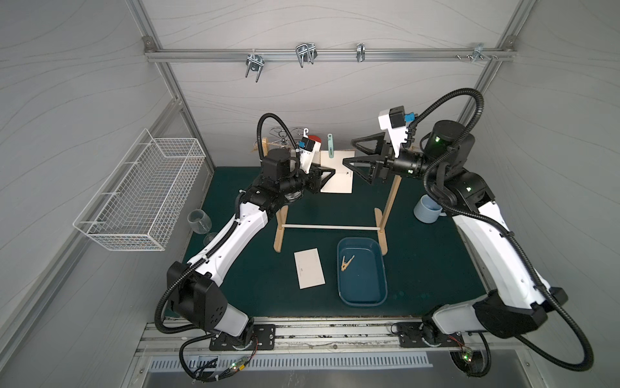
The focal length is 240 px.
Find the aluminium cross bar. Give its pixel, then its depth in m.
(502, 54), 0.806 m
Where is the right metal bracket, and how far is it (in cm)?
(478, 52), 78.6 cm
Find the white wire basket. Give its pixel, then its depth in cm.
(152, 186), 73.6 cm
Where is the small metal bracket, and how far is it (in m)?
(361, 56), 0.796 m
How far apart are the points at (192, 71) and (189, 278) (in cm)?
77.1
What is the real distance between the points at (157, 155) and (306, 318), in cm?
73.8
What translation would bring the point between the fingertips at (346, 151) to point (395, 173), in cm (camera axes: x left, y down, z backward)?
-10.0, 5.4, 3.5
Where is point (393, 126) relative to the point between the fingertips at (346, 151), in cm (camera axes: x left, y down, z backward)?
-7.8, -3.3, 8.6
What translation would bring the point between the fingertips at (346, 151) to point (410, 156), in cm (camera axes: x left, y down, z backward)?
-12.4, 1.9, 5.3
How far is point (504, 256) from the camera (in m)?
0.402
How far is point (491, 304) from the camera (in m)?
0.453
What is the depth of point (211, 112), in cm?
100.3
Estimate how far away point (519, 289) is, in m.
0.392
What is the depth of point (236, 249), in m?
0.480
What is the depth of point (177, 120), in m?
0.969
